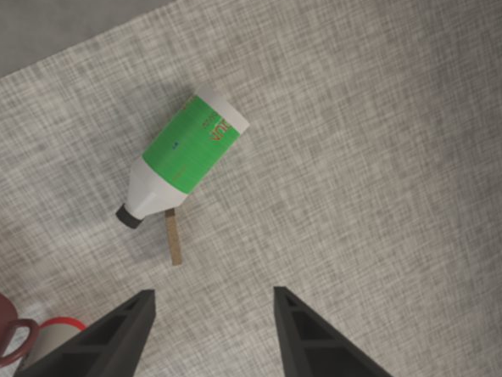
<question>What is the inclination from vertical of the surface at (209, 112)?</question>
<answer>about 69 degrees</answer>
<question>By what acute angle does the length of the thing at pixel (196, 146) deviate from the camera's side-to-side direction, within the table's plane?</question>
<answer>about 47 degrees</answer>
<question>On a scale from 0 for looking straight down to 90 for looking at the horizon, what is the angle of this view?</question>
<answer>about 21 degrees</answer>
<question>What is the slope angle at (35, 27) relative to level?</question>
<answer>about 0 degrees</answer>
